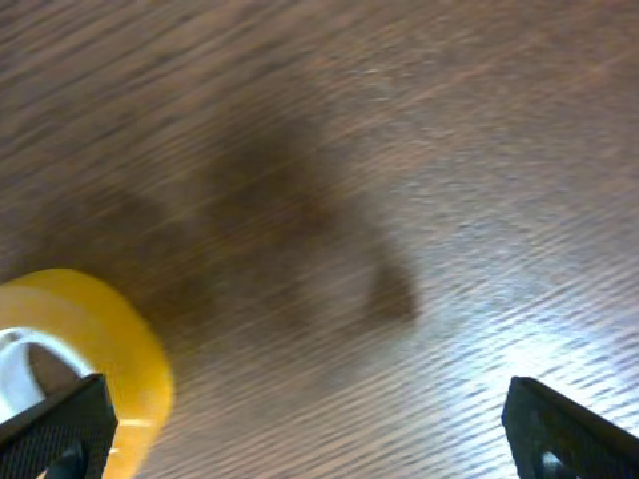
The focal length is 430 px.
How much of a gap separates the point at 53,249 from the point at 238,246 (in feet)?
0.164

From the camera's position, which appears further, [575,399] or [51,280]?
[575,399]

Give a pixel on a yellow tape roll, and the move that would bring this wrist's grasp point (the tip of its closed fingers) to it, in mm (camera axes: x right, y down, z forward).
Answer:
(36, 366), offset (-77, 1, 23)

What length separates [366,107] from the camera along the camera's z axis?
0.372 feet

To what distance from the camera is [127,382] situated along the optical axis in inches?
4.07

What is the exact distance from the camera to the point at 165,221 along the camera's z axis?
115mm

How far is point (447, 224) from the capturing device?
0.388 feet

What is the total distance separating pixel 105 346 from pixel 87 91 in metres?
0.065

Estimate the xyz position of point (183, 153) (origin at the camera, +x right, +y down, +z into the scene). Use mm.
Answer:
(-36, -23, 113)

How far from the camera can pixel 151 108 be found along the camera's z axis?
111 millimetres

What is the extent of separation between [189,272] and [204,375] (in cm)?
3.0

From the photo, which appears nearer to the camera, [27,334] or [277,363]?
[27,334]

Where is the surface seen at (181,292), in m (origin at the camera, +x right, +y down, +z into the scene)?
(-0.038, 0.014, 0.117)

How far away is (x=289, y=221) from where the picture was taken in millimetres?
116

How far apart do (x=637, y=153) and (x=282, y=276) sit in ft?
0.335

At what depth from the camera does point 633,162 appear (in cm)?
11.8

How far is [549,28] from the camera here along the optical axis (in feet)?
0.371
